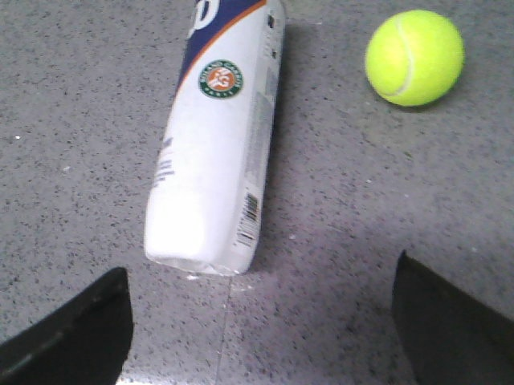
<question>From the wrist camera view, how far is the tennis ball from the fingertips (centimeters)?</question>
<answer>21.4 centimetres</answer>
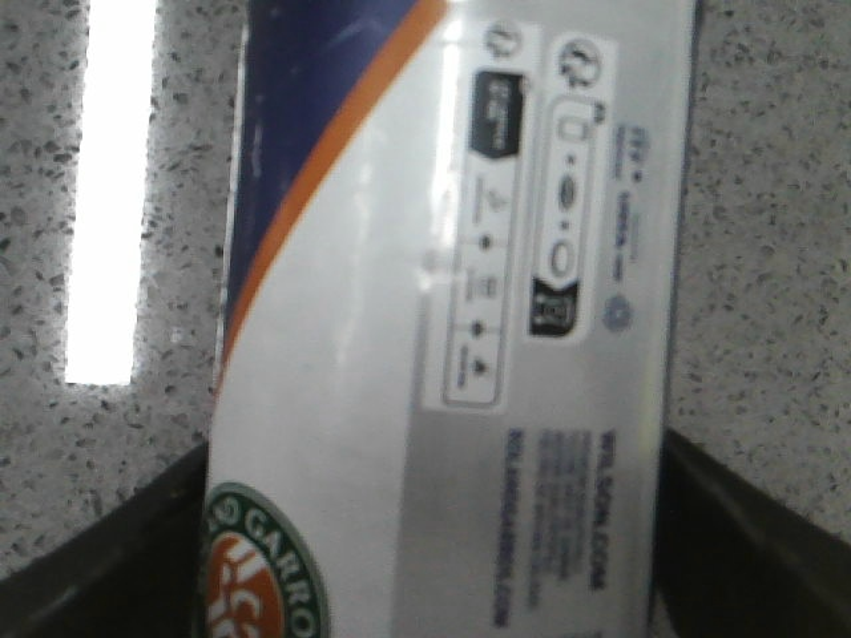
<question>From the wrist camera view, how far is the can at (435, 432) from the fingertips (centimeters)?</question>
<answer>4.6 centimetres</answer>
